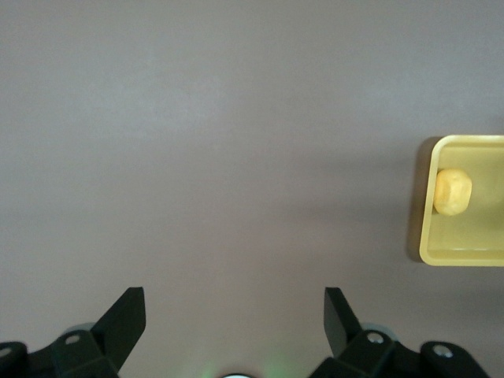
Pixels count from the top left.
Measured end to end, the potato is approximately 9 centimetres.
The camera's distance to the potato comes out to 55 centimetres.
